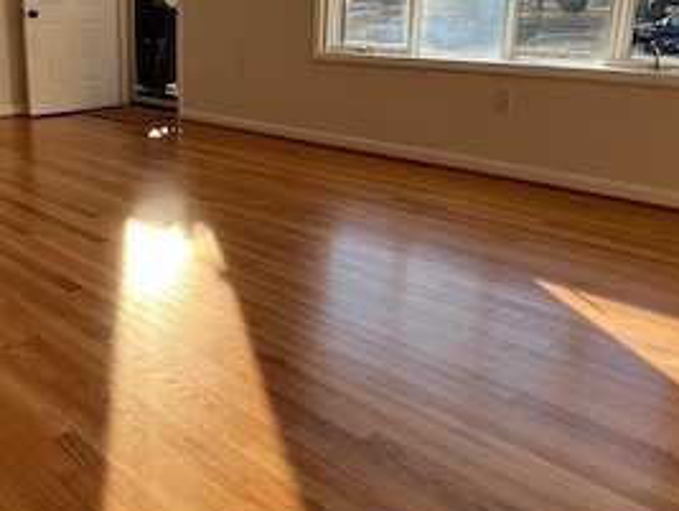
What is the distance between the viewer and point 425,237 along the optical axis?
10.3 ft

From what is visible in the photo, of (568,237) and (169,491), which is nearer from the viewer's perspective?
(169,491)

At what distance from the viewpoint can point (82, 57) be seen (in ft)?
19.2

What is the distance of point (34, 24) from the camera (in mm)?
5346

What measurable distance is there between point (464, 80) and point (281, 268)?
2117 mm

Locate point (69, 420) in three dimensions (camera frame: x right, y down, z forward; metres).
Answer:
(-0.65, 0.39, 1.64)

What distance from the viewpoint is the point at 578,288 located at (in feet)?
8.89

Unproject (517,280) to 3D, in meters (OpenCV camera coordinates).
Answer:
(0.61, 0.07, 2.73)

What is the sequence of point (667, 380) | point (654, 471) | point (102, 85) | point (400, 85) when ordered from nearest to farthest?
1. point (654, 471)
2. point (667, 380)
3. point (400, 85)
4. point (102, 85)

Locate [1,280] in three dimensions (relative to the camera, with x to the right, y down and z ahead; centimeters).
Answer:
(-120, 9, 234)

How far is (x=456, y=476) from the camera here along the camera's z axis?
5.32ft

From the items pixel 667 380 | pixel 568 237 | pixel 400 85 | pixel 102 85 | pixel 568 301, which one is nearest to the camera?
pixel 667 380

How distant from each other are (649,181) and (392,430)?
2.59 metres

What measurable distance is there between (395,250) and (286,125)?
2.46 meters

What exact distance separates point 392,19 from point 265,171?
1.37m

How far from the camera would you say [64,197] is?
3.37 m

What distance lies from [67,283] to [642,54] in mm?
3041

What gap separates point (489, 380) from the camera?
203 cm

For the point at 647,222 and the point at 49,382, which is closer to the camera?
the point at 49,382

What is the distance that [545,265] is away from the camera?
291cm

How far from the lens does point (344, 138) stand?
4.86 m

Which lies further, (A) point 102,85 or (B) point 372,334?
(A) point 102,85

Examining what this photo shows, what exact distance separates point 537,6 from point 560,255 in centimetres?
170
